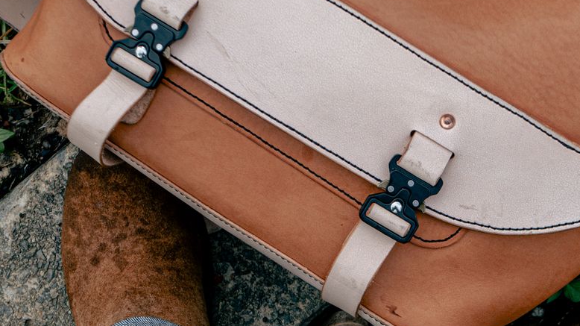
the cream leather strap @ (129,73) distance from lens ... 54.1 cm
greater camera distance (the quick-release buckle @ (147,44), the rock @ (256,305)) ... the rock
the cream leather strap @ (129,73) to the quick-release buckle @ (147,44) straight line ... 2.3 cm
